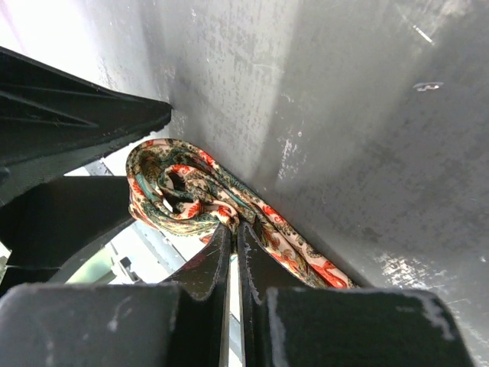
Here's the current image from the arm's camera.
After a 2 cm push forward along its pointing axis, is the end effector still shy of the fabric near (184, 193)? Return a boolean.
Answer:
False
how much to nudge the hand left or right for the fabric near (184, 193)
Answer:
Left by 1.0 in.
